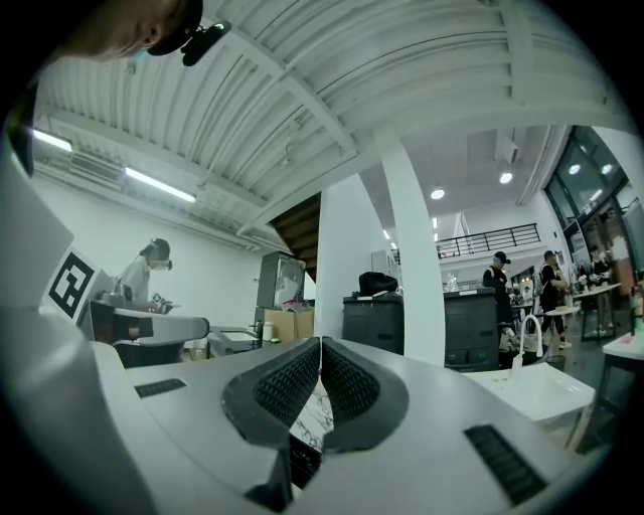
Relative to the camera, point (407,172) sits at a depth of 3 feet.
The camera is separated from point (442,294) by 2 feet.
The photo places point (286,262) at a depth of 7 feet.
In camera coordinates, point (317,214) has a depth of 8 feet.
